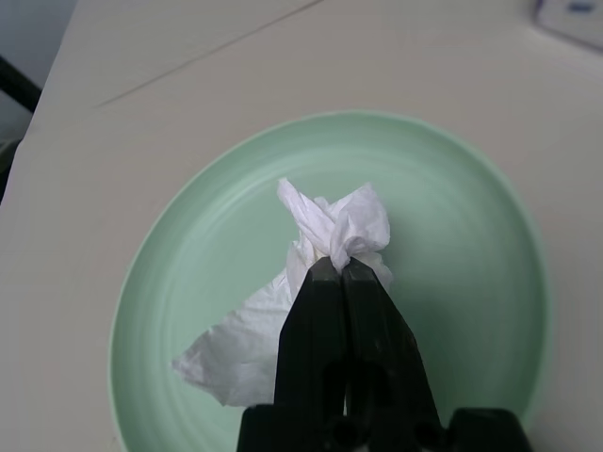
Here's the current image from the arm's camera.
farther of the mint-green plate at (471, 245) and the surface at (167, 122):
The surface at (167, 122).
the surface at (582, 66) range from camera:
19 cm.
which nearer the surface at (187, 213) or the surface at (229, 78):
The surface at (187, 213).
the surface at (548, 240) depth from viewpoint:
16 cm.
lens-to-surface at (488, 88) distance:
21 cm.
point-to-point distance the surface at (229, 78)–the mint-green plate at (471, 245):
25 cm.
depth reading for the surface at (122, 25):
48 cm.
